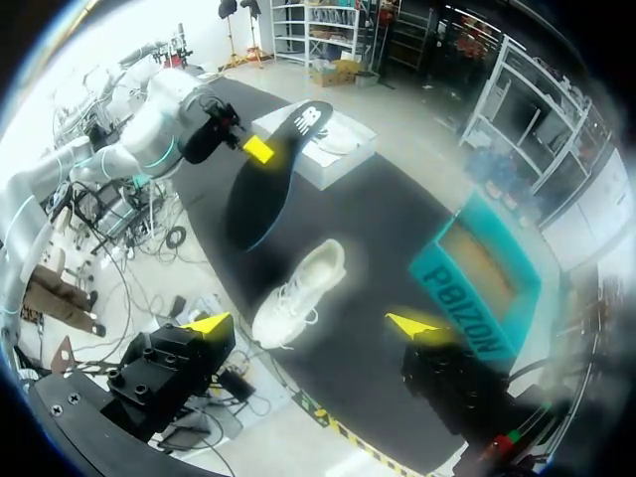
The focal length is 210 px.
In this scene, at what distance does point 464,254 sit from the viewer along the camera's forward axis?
543 mm

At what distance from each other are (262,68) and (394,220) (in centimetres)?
468.6

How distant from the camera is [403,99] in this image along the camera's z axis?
2.54 meters

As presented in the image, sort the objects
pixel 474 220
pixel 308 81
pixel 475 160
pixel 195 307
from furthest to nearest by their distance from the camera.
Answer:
pixel 308 81, pixel 475 160, pixel 195 307, pixel 474 220

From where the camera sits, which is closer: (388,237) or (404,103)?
(388,237)

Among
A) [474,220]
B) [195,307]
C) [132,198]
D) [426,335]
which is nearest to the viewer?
[426,335]

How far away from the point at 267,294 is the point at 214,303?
0.84 meters

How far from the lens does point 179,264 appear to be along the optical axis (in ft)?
4.34

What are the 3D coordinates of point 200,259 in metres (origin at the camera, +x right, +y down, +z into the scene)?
(-0.790, 0.135, 1.343)

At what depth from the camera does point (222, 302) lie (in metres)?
1.21

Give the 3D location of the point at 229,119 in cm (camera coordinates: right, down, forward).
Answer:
(-12.3, -18.1, 25.9)

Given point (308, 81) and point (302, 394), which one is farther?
point (308, 81)

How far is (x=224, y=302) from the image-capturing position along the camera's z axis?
1.21 metres

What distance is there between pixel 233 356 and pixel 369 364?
85.9 centimetres

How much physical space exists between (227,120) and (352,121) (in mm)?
568

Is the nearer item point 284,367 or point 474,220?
point 284,367

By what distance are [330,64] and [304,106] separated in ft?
10.19

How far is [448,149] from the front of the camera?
2.00m

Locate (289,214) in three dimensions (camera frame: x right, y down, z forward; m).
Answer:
(-0.064, -0.078, 0.608)

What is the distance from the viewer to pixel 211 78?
1.20m

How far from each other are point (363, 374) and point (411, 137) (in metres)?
2.48

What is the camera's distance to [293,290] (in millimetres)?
405

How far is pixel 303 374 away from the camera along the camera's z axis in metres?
0.42
